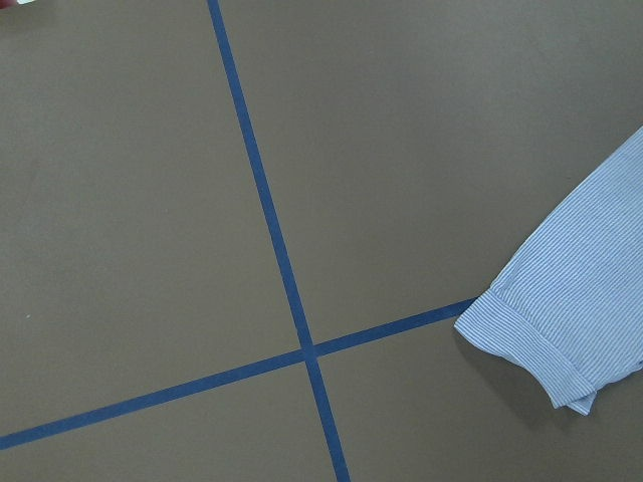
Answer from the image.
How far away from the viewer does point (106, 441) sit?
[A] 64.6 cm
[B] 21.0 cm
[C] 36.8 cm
[C]
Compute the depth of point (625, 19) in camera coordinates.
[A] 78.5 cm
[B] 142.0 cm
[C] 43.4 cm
[C]
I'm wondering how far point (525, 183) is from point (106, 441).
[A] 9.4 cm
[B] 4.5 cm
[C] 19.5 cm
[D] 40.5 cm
[D]
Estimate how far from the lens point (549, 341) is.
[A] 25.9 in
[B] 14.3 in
[B]
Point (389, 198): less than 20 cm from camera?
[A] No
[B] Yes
[A]
